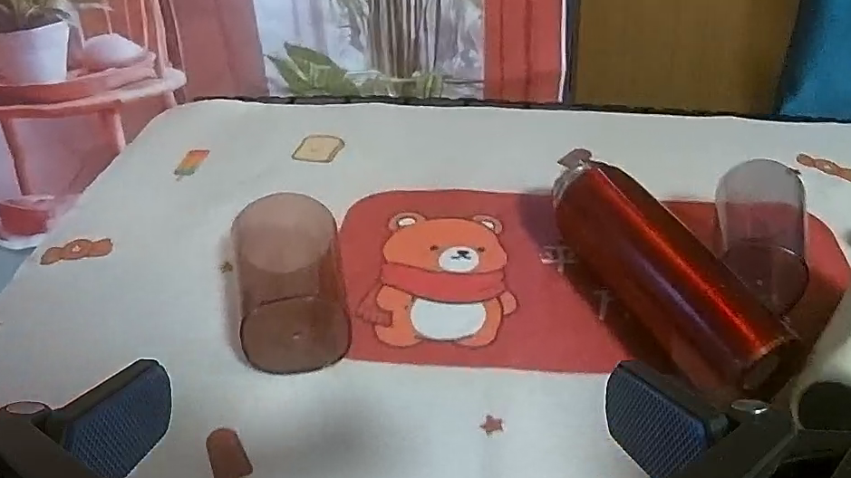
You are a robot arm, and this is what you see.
**Question:** Hauling the brown cup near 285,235 over to the red metallic bottle near 722,338, which side of the brown cup is the leading side, right or left?
**Answer:** Right.

**Question:** To grab the brown cup, should the gripper move toward the left or right side of the image?
**Answer:** Left.

